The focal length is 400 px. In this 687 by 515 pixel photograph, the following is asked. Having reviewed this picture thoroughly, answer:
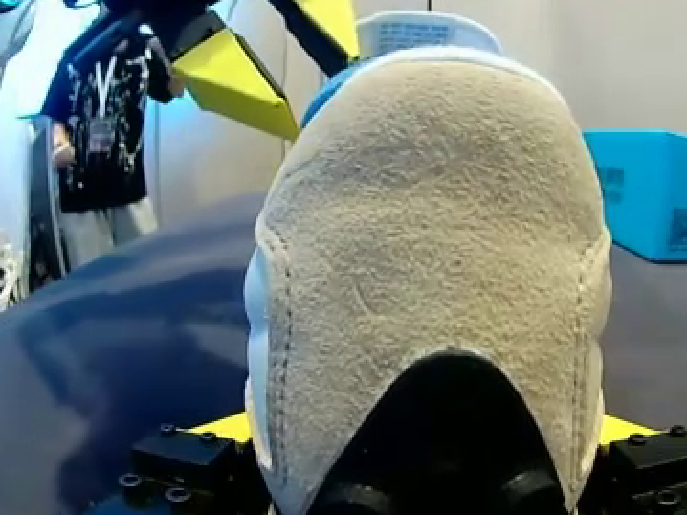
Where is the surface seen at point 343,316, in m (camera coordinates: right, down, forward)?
(0.000, 0.010, 0.065)

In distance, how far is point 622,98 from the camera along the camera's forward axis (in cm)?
143.3

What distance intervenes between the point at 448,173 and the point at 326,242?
23 mm

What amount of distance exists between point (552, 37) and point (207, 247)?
1814 millimetres

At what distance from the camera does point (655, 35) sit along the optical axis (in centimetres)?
126.0

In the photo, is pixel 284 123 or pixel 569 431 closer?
pixel 569 431

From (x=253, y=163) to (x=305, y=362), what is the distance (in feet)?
6.758

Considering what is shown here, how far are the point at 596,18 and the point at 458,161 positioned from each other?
204.6 centimetres

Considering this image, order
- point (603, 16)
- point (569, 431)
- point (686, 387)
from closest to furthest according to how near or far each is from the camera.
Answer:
1. point (569, 431)
2. point (686, 387)
3. point (603, 16)

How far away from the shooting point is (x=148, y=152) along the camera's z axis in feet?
5.850

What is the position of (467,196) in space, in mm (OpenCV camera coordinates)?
(20, -10, 63)

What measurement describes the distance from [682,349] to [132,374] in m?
0.321

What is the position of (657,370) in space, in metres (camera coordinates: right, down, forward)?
(0.164, 0.062, 0.161)

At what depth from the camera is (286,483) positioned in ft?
0.217

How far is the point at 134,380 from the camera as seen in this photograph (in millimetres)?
193

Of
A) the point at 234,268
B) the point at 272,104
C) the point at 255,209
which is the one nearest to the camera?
the point at 272,104

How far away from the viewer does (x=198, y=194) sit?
6.481 feet

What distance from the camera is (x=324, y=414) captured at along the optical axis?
6.4 centimetres

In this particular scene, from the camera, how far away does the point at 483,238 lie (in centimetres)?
6.2

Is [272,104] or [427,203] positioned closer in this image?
[427,203]

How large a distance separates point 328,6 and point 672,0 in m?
2.199

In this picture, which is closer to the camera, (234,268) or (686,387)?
(686,387)

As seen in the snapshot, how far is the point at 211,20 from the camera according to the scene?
0.371 ft
